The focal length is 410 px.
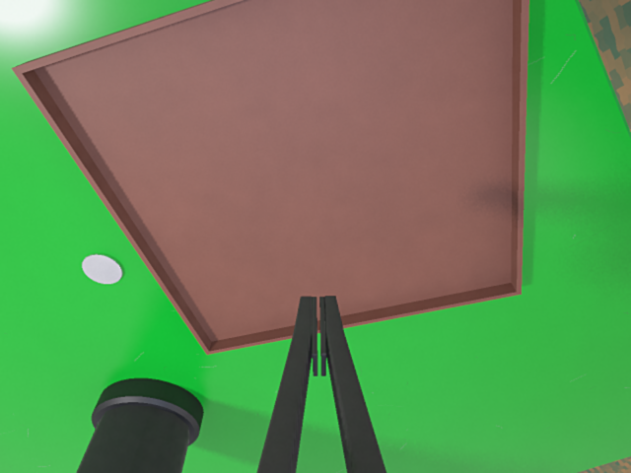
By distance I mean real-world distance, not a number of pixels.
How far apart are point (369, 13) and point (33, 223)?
22.4 centimetres

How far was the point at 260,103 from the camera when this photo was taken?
0.20 meters

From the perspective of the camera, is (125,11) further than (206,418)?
No

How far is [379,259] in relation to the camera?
0.857 ft

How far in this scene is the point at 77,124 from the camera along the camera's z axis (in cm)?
20.8

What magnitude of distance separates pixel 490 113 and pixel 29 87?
0.725 feet

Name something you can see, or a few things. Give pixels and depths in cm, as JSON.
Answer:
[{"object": "tray", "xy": [306, 155], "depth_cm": 21.8}, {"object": "coin", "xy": [102, 268], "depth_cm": 26.5}]

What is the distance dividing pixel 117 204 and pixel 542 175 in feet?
0.79

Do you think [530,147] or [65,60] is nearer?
[65,60]

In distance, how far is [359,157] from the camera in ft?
0.72

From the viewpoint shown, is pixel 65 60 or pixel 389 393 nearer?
pixel 65 60

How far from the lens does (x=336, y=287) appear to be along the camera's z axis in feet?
0.90

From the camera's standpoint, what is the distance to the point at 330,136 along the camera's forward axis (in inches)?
8.36

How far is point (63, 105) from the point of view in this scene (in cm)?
20.2

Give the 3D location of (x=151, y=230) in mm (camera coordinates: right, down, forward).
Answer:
(-99, -4, 246)

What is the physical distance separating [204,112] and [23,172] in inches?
4.42

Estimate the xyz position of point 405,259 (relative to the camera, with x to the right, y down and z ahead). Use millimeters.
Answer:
(58, 15, 261)

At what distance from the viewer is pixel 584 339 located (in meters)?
0.31
